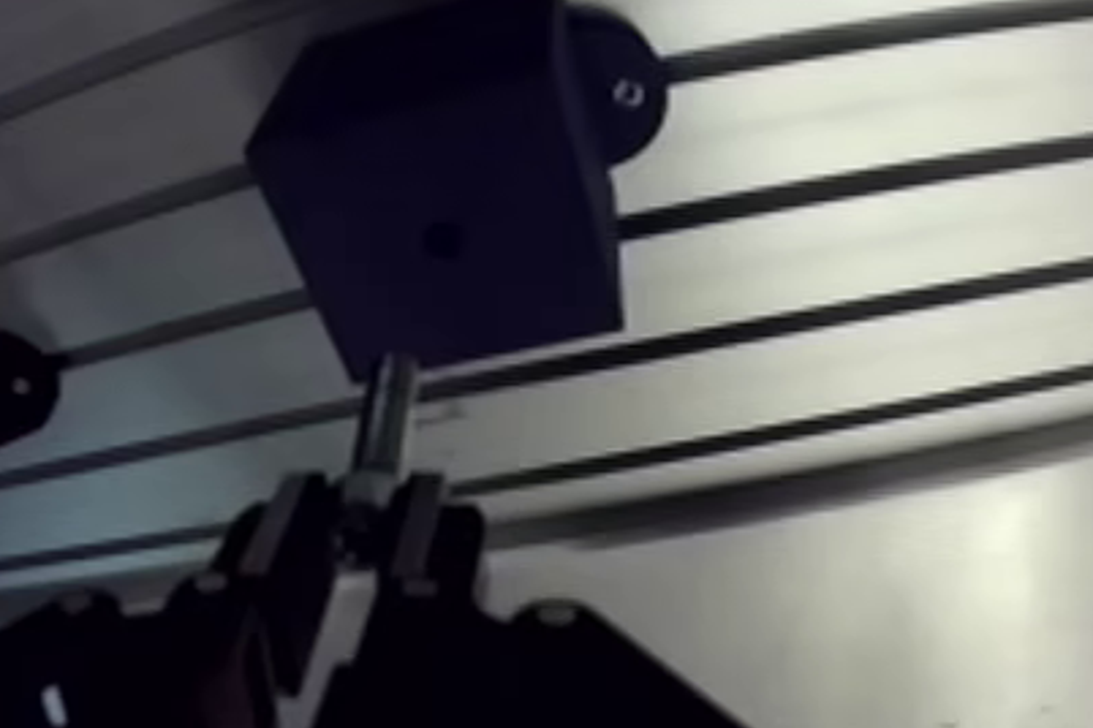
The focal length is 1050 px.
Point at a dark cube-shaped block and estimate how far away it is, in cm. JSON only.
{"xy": [420, 150], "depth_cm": 23.1}
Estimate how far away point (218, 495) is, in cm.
40.8
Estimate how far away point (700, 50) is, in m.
0.289
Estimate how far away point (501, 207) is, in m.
0.241
